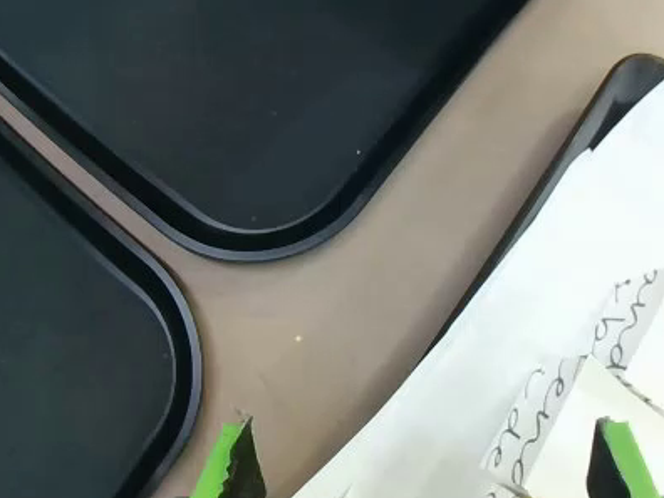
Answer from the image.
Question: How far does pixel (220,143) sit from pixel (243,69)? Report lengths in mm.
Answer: 37

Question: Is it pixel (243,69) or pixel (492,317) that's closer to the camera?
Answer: pixel (492,317)

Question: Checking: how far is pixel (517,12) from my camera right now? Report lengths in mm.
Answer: 271

